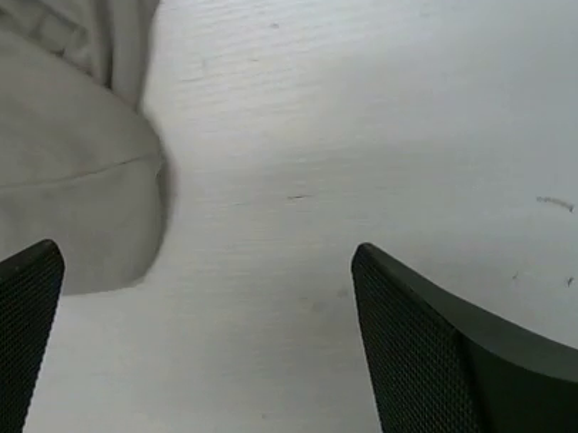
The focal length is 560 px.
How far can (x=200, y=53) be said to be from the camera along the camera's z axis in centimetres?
25.8

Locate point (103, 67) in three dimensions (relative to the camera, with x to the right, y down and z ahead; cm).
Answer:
(-9.1, -7.3, 26.3)

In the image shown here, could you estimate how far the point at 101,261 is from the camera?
28.3cm

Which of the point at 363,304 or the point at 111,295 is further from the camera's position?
the point at 111,295

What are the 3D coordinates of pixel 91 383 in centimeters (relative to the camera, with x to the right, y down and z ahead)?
(-11.0, 9.3, 30.4)

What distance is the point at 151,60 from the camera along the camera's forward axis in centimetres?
26.1

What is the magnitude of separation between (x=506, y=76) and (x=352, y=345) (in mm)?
142

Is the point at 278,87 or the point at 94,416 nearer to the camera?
the point at 278,87

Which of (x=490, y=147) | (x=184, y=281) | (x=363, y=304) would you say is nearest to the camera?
(x=363, y=304)

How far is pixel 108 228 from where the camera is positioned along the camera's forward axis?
279mm

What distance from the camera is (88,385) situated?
11.97 inches

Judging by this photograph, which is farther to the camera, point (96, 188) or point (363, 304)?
point (96, 188)

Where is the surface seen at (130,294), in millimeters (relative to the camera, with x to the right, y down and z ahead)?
(-84, 41, 289)

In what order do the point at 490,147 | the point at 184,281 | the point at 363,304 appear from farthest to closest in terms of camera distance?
1. the point at 184,281
2. the point at 490,147
3. the point at 363,304

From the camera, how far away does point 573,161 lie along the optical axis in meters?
0.250

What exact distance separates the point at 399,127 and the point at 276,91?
58 mm

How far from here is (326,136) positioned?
259mm

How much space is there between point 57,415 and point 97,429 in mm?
25

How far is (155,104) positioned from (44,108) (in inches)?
2.33

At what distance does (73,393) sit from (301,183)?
17.7 cm

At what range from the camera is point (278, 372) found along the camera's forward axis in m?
0.288

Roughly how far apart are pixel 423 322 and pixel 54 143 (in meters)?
0.229

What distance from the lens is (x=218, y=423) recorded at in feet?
0.981
